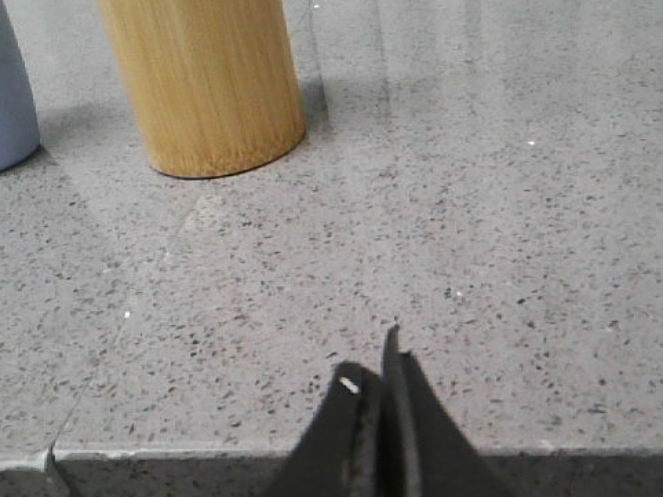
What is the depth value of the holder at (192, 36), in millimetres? ~283 mm
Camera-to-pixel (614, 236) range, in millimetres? ~233 mm
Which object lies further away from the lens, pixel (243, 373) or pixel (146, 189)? pixel (146, 189)
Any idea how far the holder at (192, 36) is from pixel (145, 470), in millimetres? ~174 mm
